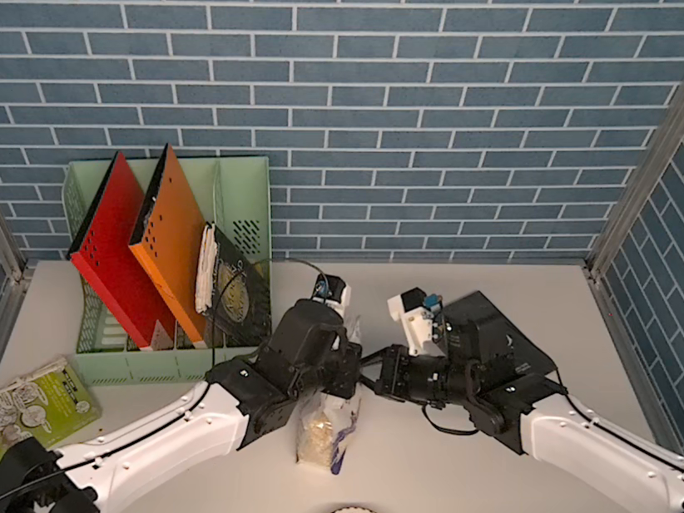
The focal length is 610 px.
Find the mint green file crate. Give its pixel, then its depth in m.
(230, 194), 1.056 m
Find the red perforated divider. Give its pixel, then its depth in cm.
(100, 245), 86.5 cm
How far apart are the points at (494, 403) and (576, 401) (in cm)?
8.0
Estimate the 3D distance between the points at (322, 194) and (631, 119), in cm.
53.3
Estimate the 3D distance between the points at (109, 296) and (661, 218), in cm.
95.2
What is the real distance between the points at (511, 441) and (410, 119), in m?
0.593
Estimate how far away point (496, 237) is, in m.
1.223
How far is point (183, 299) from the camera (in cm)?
92.2
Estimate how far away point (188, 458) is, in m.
0.552
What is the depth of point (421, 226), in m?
1.204
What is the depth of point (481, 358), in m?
0.675
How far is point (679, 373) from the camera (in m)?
1.029
